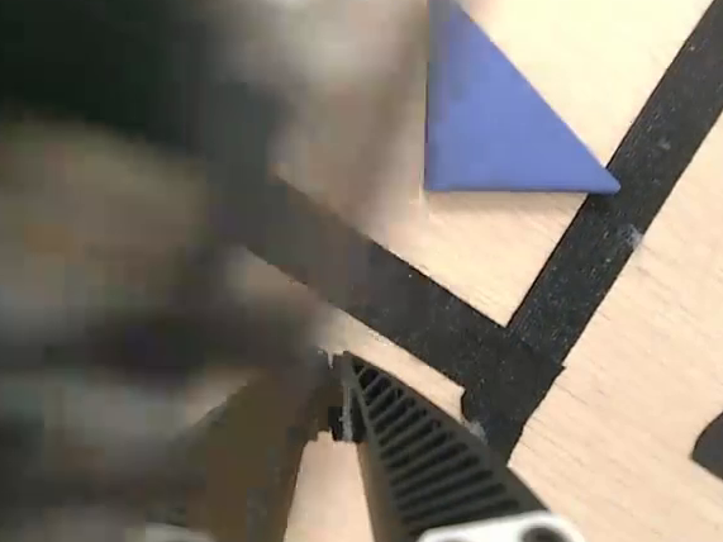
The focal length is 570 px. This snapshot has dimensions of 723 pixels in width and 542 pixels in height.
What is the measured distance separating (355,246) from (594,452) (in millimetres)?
86

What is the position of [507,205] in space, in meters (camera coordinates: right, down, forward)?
(0.036, -0.016, 0.142)

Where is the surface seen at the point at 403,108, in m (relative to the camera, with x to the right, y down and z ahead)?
(0.010, -0.037, 0.132)

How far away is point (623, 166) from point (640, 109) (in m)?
0.014

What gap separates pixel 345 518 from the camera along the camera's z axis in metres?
0.152

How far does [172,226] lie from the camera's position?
128 mm

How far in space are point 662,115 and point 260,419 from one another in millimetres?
120

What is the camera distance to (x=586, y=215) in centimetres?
14.5

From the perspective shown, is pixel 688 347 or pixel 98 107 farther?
pixel 688 347

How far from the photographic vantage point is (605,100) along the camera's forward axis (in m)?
0.140

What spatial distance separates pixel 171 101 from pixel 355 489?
105mm

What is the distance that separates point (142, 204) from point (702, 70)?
0.138 meters

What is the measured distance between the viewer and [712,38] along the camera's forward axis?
141 mm

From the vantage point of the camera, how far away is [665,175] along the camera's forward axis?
145mm

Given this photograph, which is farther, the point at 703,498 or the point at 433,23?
the point at 703,498

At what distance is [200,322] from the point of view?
133mm

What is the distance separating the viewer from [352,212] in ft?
0.446

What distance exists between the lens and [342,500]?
0.151m

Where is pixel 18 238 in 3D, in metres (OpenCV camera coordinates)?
(-0.076, -0.007, 0.128)

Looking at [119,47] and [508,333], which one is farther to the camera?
[508,333]

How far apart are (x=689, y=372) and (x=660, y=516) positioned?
0.042 m
